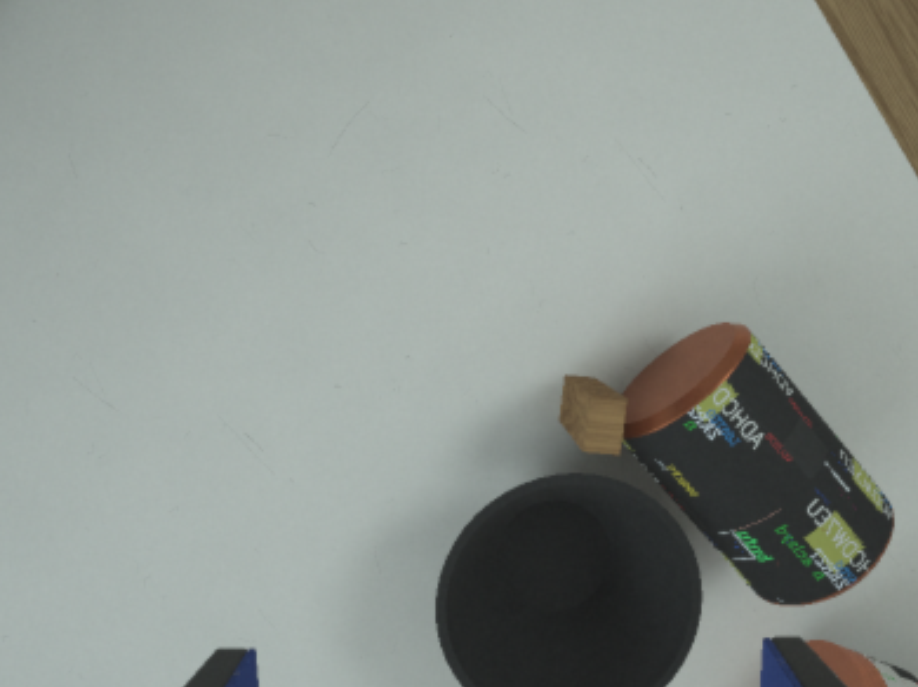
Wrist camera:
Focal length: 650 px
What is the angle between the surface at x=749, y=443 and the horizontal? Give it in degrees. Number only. 1
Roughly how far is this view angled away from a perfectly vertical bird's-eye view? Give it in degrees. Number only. 5
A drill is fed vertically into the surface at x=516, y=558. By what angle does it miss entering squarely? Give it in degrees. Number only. 0
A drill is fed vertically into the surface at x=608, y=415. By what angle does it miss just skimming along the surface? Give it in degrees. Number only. 90
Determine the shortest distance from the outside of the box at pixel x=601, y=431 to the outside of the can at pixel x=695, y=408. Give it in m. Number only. 0.003
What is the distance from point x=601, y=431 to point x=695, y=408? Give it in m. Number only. 0.038
